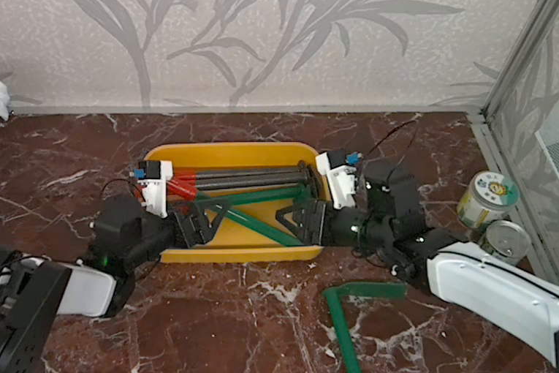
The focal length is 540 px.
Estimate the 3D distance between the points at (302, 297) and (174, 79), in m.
0.553
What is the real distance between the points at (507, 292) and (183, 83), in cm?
82.9
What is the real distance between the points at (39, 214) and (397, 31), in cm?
82.3
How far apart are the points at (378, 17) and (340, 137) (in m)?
0.265
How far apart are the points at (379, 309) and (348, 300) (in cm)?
5.4
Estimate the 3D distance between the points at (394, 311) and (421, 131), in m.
0.452
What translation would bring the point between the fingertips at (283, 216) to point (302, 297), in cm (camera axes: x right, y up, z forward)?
4.4, -15.2, 8.1
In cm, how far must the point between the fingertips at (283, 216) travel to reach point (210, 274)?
20.1
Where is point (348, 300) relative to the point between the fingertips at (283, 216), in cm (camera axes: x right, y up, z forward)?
12.4, -15.4, 7.2
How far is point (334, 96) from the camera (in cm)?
125.4
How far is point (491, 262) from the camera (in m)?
0.593
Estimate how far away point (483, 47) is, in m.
1.151
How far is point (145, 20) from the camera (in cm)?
110.0
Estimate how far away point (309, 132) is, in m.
1.202
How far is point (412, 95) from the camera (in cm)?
126.1
